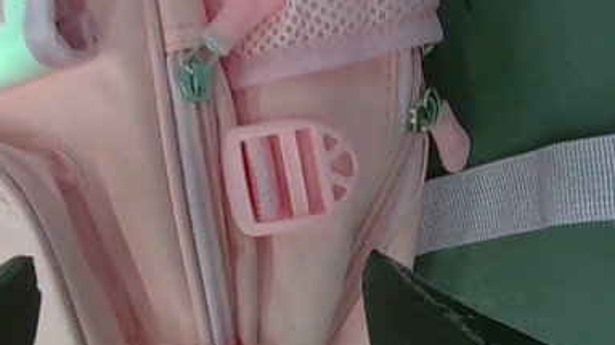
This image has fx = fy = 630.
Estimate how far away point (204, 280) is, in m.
0.186
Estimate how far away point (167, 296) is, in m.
0.193
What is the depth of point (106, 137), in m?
0.189
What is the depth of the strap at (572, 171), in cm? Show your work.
Physical size ≈ 2.6 cm
Endpoints: (568, 141), (580, 222)
Size in pixels = sqrt((580 - 568)^2 + (222 - 141)^2) = 82 px
Distance = focal length * physical size / size in pixels = 630 * 2.6 / 82 = 20.0 cm
